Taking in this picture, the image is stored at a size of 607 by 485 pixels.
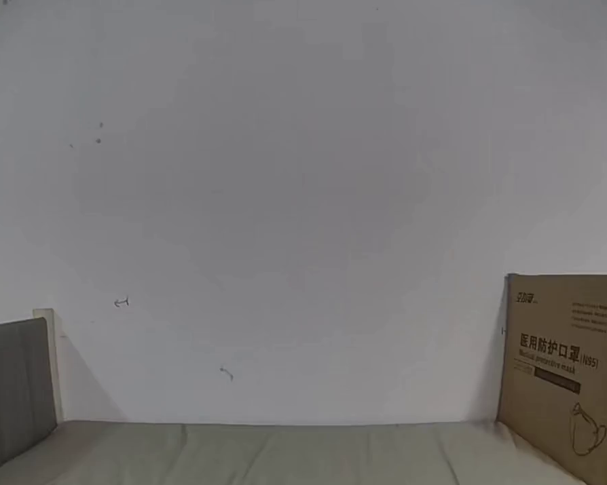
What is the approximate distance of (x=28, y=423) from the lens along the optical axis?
79.5 centimetres

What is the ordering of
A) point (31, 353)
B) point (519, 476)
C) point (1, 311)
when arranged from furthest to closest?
point (1, 311)
point (31, 353)
point (519, 476)

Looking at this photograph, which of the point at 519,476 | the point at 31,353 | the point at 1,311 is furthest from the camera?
the point at 1,311

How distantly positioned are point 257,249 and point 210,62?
64.3 cm

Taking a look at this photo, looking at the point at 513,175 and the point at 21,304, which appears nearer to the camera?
the point at 21,304

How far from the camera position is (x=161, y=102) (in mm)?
1162

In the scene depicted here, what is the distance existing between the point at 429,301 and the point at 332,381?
390 mm

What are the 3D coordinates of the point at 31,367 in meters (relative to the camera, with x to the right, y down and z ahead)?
(-0.773, 0.317, 0.870)

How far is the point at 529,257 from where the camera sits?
1.201m

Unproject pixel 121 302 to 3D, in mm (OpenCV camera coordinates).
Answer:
(-553, 166, 1083)

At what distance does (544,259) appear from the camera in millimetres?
1207

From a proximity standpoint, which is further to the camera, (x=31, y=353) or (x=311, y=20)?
(x=311, y=20)

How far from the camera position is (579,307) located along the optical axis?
0.833 m

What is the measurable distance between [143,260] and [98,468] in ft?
2.035

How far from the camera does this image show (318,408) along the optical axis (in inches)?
43.08

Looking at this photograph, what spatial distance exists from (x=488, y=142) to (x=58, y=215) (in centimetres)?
142.7

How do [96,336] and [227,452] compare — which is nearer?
[227,452]

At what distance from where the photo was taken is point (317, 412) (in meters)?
1.092

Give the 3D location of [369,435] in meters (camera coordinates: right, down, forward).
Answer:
(0.198, 0.530, 0.985)

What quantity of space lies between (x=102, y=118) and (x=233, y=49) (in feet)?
1.575

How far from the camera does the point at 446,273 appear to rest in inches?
46.08

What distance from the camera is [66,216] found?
3.609 ft

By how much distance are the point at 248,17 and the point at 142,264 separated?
35.71 inches
